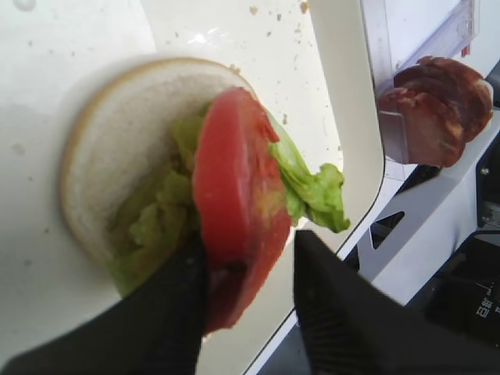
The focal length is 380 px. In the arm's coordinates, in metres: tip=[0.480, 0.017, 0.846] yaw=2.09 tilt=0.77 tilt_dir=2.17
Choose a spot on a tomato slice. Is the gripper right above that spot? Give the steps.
Tomato slice: pixel (238, 199)
Where the gripper would land: (157, 206)
Error right in the picture ~ -0.013 m (as if seen from straight overhead; perspective puts the point's pixel right of the landing spot)
Error up in the picture ~ 0.026 m
Picture right, in the arm's axes = (cos(yaw), sin(yaw)) = (cos(2.09), sin(2.09)) = (-0.496, 0.868)
Picture up, in the arm's axes = (-sin(yaw), cos(yaw)) = (-0.868, -0.496)
Move = error right * picture right + error up * picture up = -0.013 * (-0.496, 0.868) + 0.026 * (-0.868, -0.496) = (-0.016, -0.024) m
Target = tip + move = (0.480, 0.017) + (-0.016, -0.024) = (0.464, -0.007) m
Distance to move = sqrt((-0.016)**2 + (-0.024)**2) = 0.029 m
Lined up (within 0.02 m)? 0.029 >= 0.02, so no
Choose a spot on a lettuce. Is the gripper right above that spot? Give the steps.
Lettuce: pixel (312, 188)
Where the gripper would land: (157, 206)
Error right in the picture ~ 0.048 m
Error up in the picture ~ 0.006 m
Picture right, in the arm's axes = (cos(yaw), sin(yaw)) = (cos(2.09), sin(2.09)) = (-0.496, 0.868)
Picture up, in the arm's axes = (-sin(yaw), cos(yaw)) = (-0.868, -0.496)
Move = error right * picture right + error up * picture up = 0.048 * (-0.496, 0.868) + 0.006 * (-0.868, -0.496) = (-0.029, 0.039) m
Target = tip + move = (0.480, 0.017) + (-0.029, 0.039) = (0.451, 0.056) m
Distance to move = sqrt((-0.029)**2 + 0.039**2) = 0.049 m
Lined up (within 0.02 m)? 0.049 >= 0.02, so no
